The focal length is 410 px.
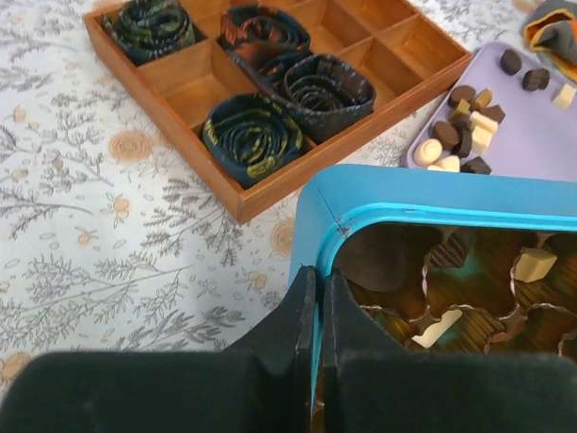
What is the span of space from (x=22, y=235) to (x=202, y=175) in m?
0.155

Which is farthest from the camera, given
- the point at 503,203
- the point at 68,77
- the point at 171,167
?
the point at 68,77

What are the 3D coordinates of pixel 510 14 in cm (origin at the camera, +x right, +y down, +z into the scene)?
(35.0, -31.9, 60.8)

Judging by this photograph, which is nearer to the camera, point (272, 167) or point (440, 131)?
point (272, 167)

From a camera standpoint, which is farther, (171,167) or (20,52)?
(20,52)

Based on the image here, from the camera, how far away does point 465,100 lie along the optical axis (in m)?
0.473

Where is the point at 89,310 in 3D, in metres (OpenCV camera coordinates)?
(-0.156, 0.074, 0.334)

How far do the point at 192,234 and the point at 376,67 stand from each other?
11.64 inches

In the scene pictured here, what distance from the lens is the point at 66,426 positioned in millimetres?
31

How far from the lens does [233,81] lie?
435 millimetres

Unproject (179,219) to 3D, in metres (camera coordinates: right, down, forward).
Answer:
(-0.098, 0.003, 0.380)

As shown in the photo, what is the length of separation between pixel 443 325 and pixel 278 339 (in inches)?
5.92

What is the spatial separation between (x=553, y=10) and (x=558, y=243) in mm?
540

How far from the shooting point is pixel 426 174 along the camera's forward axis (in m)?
0.170

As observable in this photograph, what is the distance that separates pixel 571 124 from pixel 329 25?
346 mm

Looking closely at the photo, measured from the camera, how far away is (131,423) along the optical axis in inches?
1.23

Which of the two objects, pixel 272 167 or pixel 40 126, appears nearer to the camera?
pixel 272 167

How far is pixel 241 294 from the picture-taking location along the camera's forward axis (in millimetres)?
354

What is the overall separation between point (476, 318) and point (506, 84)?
44.0 cm

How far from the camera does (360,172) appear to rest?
0.169m

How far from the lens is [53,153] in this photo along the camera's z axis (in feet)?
1.301

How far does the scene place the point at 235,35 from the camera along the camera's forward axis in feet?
1.309

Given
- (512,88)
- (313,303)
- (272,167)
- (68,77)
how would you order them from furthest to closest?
(512,88)
(68,77)
(272,167)
(313,303)
